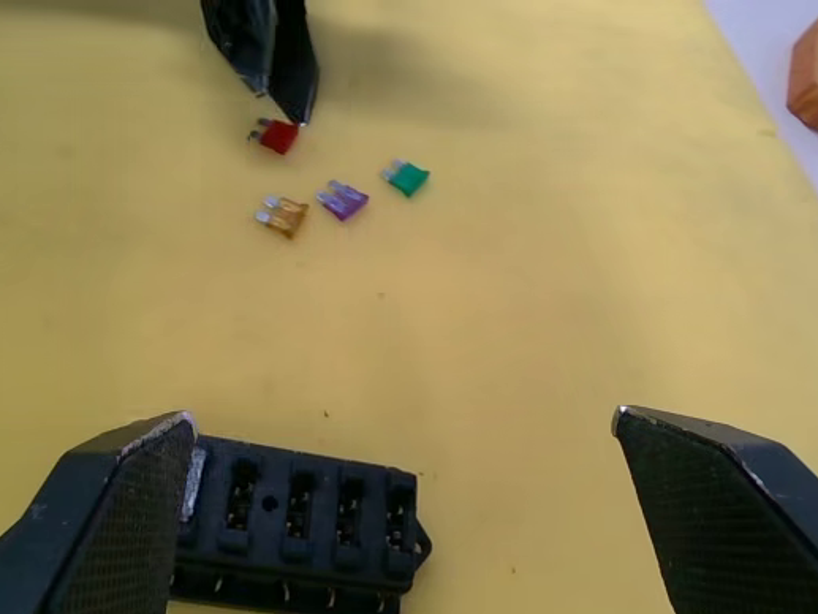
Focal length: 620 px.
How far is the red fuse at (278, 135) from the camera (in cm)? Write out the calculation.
Real size ≈ 1.8 cm
Edge pixels: (258, 125), (293, 142)
Size in pixels = √((293 - 258)² + (142 - 125)²) = 39 px
Distance from the camera = focal length · real size / size in pixels = 620 · 1.8 / 39 = 28.6 cm
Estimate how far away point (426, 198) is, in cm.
28.5
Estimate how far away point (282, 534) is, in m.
0.178
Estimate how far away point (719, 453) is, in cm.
7.5
